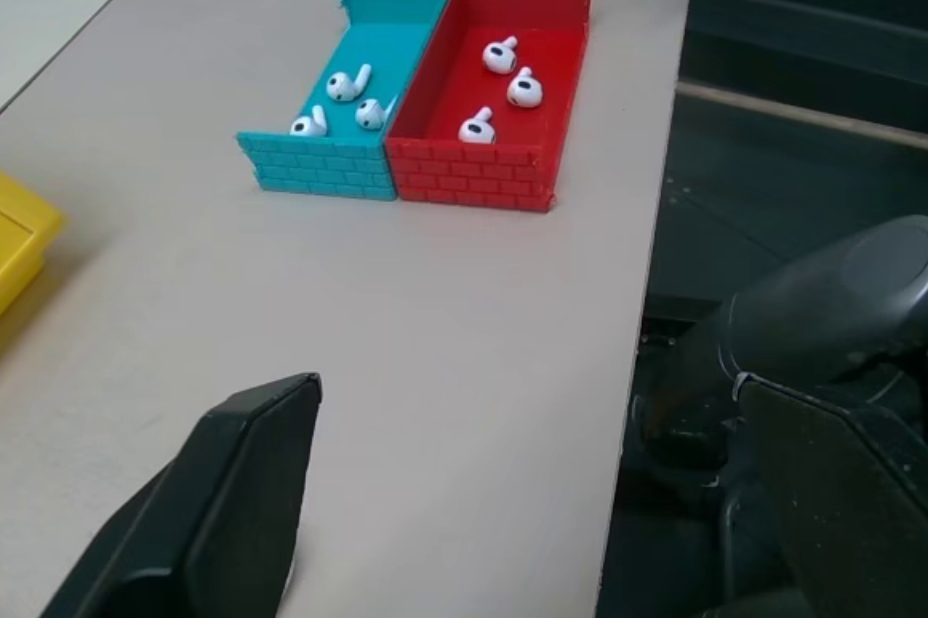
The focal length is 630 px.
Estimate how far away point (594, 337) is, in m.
0.250
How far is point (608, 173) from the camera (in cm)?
29.5
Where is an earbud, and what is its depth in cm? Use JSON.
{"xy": [498, 53], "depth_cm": 33.5}
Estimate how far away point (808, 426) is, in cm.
8.3
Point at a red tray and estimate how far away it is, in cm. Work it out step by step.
Location: (541, 10)
Endpoints: (418, 72), (572, 104)
Size in pixels = sqrt((572 - 418)^2 + (104 - 72)^2) = 157 px
Real size ≈ 7.9 cm
Depth = focal length * real size / size in pixels = 630 * 7.9 / 157 = 31.7 cm
